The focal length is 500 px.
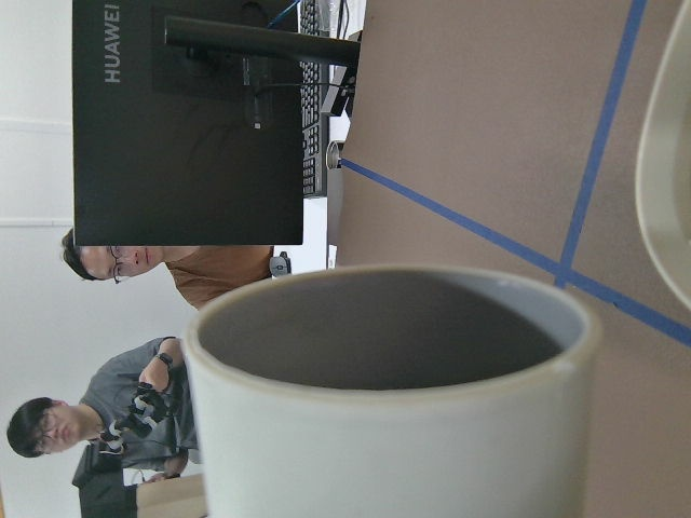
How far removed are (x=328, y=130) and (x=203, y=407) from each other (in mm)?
979

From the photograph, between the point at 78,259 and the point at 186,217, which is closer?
the point at 186,217

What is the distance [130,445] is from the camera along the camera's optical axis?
183.7 centimetres

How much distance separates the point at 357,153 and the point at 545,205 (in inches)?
13.32

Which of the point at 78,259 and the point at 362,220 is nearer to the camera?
the point at 362,220

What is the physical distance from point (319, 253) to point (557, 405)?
1003 mm

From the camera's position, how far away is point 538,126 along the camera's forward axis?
37.1cm

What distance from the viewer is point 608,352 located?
321mm

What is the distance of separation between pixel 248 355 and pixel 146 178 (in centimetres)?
61.6

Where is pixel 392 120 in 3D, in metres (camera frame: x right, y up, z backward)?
(0.053, 0.159, -0.577)

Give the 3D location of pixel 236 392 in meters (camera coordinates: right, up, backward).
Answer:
(-0.020, -0.024, -0.089)

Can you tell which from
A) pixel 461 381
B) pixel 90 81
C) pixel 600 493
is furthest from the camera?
pixel 90 81

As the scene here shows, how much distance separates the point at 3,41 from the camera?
2.04 metres

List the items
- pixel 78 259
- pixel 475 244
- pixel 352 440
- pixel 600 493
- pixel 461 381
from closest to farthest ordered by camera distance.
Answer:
1. pixel 352 440
2. pixel 461 381
3. pixel 600 493
4. pixel 475 244
5. pixel 78 259

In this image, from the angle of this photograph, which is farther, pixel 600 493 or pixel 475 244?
pixel 475 244

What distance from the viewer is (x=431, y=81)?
19.69 inches

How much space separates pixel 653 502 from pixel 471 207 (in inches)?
9.98

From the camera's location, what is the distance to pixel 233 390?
9.0cm

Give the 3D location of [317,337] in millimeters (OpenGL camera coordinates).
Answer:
(-8, -23, -145)

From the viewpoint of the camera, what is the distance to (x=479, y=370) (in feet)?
0.48

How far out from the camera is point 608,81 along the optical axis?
12.42 inches

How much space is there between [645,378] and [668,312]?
0.144ft

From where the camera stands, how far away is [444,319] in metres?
0.15
